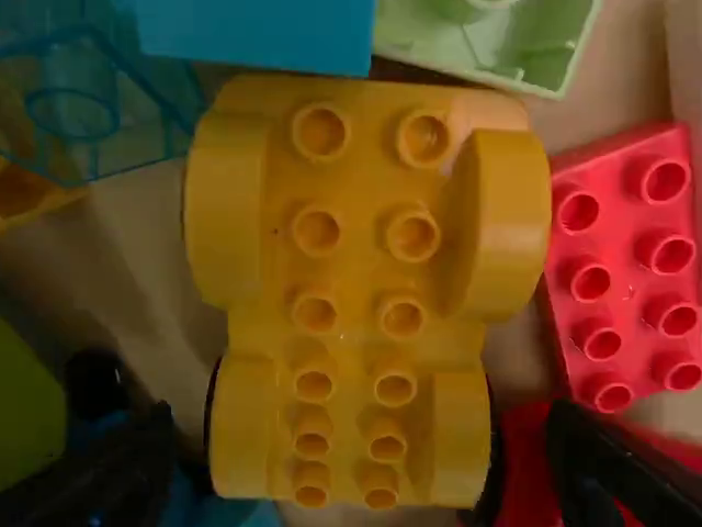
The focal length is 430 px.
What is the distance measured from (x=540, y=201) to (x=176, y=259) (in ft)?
0.26

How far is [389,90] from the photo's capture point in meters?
0.07

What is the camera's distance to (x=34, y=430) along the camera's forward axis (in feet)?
0.27

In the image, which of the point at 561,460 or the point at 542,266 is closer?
the point at 542,266

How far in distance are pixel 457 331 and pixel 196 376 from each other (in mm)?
73

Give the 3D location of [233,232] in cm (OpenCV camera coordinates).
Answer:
(-1.9, -0.5, 6.5)

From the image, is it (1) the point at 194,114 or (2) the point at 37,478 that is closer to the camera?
(2) the point at 37,478

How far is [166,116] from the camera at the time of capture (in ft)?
0.27

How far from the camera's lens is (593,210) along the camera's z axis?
8.5cm

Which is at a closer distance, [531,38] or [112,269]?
[531,38]

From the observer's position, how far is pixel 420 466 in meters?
0.09

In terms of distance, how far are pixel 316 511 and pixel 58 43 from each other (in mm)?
137

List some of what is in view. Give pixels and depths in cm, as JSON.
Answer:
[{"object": "red studded brick", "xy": [630, 270], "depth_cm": 9.2}, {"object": "blue block", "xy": [258, 33], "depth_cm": 5.7}]

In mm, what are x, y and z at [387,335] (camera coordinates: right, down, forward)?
(5, 12, 79)

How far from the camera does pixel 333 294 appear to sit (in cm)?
7.8

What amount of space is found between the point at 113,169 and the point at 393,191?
0.06 metres

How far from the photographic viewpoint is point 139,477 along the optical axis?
0.261 feet

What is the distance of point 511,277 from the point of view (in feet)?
0.23
